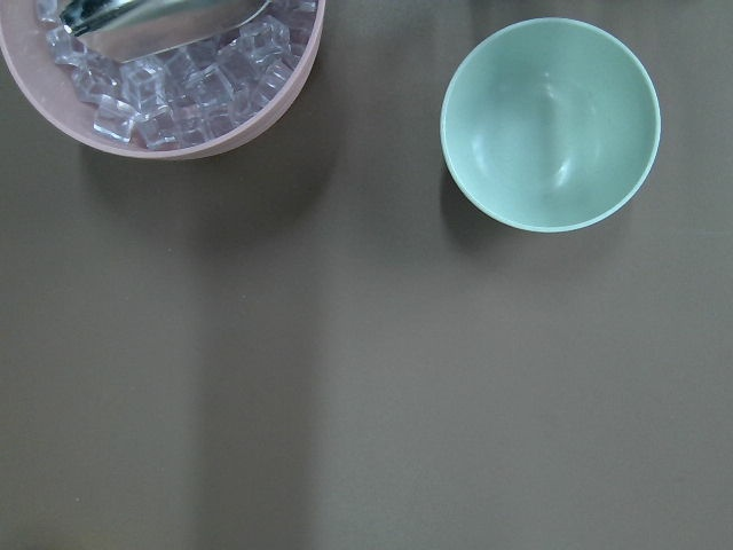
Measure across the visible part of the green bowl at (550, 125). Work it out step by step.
Actual size ≈ 13.8 cm
Edges: (440, 124), (660, 124)
Apparent size = 660 − 440 = 220 px
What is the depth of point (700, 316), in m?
0.382
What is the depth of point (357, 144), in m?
0.399
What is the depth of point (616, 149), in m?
0.357
